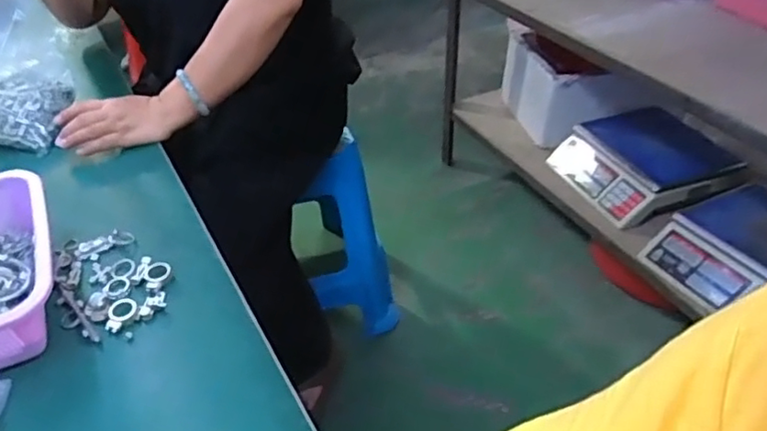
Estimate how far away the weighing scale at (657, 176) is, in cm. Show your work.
Opposite edges: (548, 158), (744, 168)
Real span: about 41.6 cm
Apparent span = sqrt((744 - 548)^2 + (168 - 158)^2) = 196 px
Focal length: about 600 px
Distance = focal length * real span / apparent span = 600 * 41.6 / 196 = 127.3 cm
